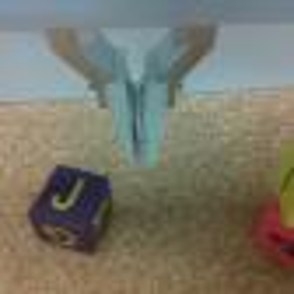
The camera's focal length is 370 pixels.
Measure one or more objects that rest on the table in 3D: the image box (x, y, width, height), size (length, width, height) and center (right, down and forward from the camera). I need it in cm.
- purple letter cube: [28, 164, 84, 88], [3.4, 3.4, 3.6], [-4.2, 3.8, 21.4] cm

